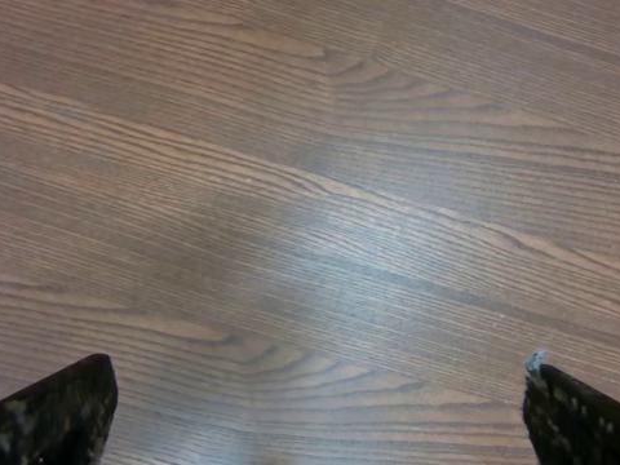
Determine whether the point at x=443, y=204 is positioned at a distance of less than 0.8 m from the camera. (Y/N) Y
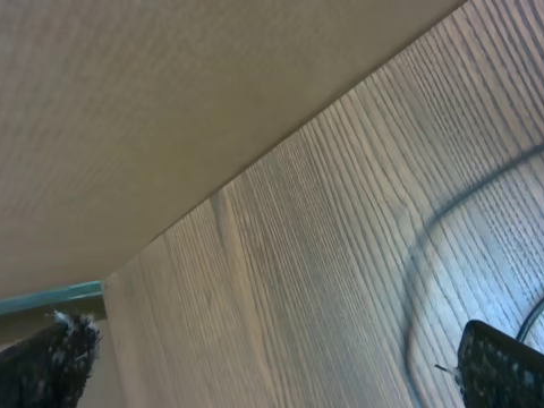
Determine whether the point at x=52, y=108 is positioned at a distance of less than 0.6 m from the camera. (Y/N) Y
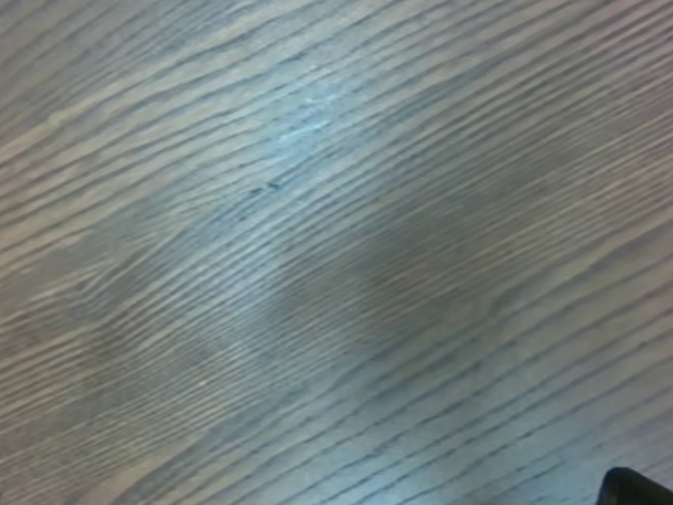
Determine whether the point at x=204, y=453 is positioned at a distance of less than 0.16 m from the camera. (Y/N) N
